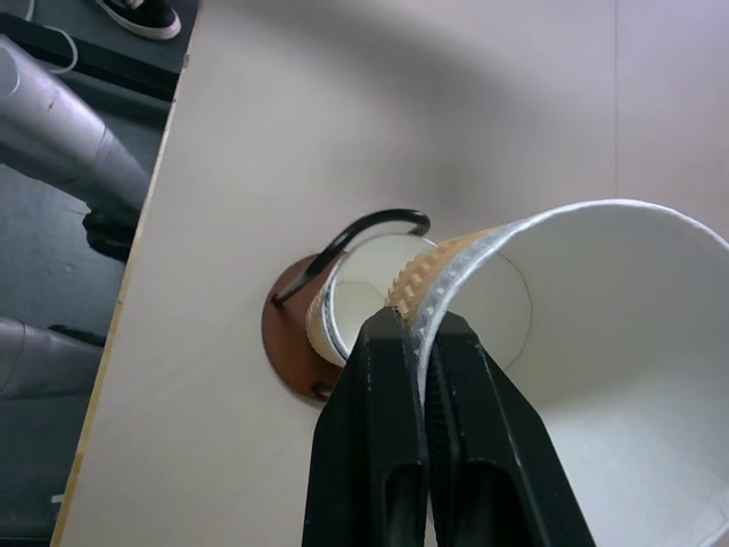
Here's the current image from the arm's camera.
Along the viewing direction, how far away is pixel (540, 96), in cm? About 40.9cm.
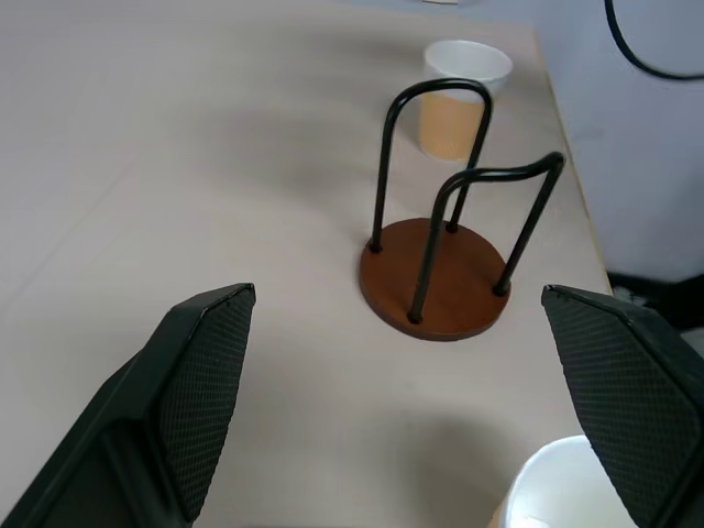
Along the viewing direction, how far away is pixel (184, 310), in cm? About 7.8cm.
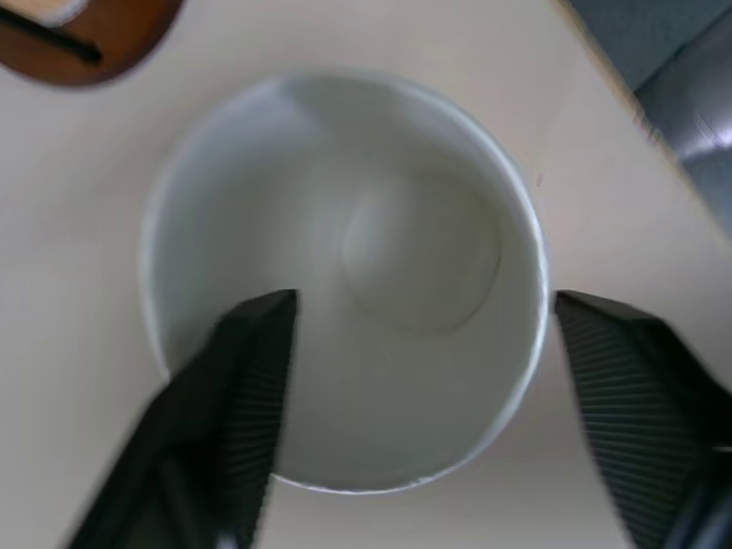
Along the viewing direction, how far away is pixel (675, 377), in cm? About 6.7cm.
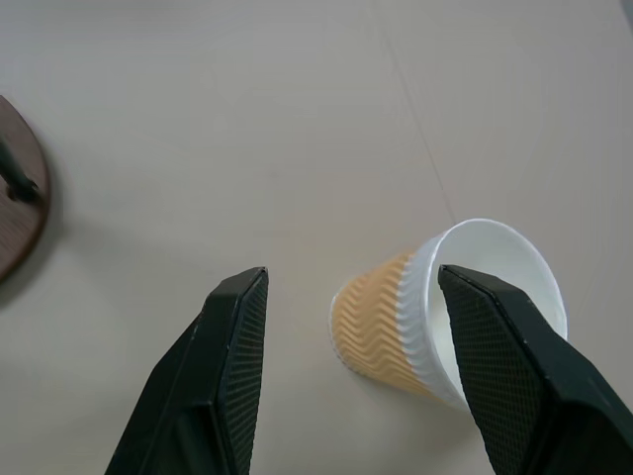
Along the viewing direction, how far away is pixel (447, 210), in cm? About 26.8cm.
